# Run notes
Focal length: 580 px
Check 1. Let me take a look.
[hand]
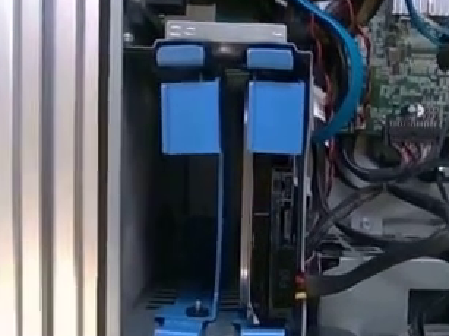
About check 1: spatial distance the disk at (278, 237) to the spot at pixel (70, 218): 19.1 centimeters
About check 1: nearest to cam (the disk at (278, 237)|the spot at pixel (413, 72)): The disk at (278, 237)
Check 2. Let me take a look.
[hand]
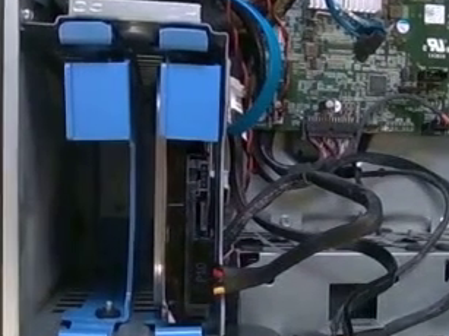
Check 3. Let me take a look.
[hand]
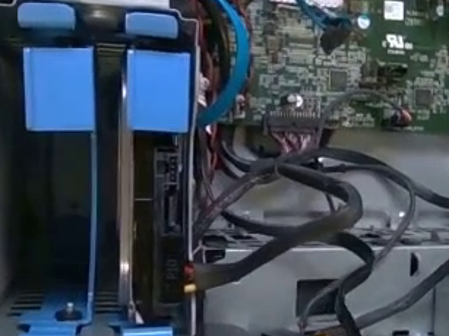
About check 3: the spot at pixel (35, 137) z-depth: 31.7 centimeters
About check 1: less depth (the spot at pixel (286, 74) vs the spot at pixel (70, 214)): The spot at pixel (286, 74)
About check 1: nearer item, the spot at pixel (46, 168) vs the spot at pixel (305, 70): The spot at pixel (305, 70)
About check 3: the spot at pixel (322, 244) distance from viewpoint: 27.1 centimeters
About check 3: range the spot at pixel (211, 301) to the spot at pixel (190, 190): 7.2 centimeters
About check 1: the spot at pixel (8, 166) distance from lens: 36.8 centimeters
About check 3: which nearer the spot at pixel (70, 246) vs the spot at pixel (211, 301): The spot at pixel (211, 301)
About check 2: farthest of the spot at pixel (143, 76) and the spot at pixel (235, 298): The spot at pixel (235, 298)
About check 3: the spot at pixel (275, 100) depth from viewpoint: 34.3 centimeters
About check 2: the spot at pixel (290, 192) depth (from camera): 35.5 centimeters
